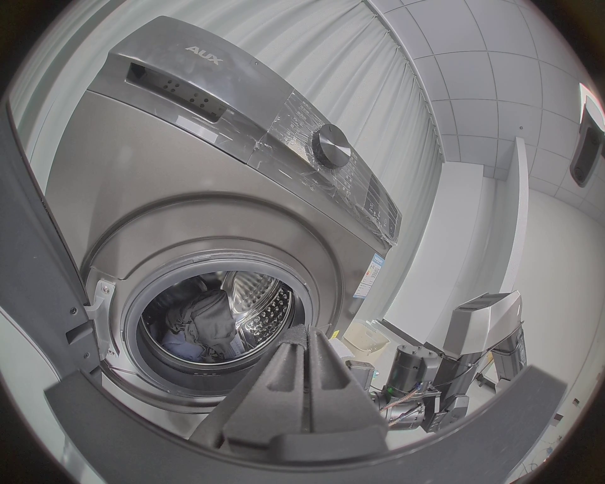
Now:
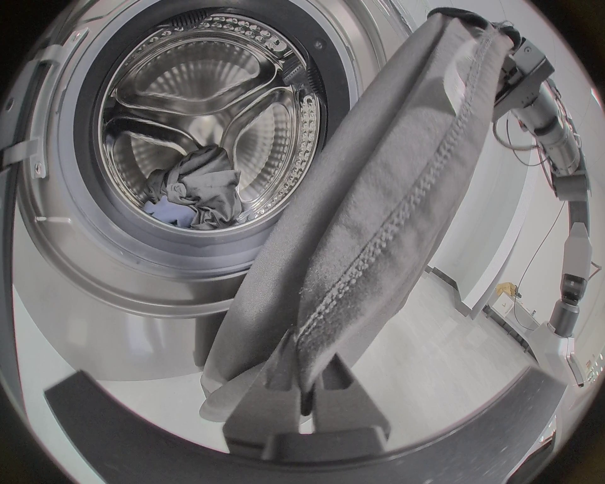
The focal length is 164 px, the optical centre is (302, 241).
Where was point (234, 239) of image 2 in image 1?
[229, 373]
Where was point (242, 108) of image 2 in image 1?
hidden
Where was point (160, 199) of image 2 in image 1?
[179, 336]
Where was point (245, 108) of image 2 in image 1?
hidden
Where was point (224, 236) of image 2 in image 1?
[223, 369]
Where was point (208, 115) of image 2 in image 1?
hidden
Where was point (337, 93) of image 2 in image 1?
[298, 303]
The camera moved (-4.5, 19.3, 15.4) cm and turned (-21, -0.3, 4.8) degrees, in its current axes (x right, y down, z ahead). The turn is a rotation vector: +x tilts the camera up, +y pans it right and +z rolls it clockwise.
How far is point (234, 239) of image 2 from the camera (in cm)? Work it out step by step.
Match in image 1: (229, 373)
Lens distortion: too large to triangulate
Depth by eye ≈ 23.0 cm
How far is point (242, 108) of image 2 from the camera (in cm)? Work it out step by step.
Match in image 1: hidden, so can't triangulate
Depth by eye ≈ 31.1 cm
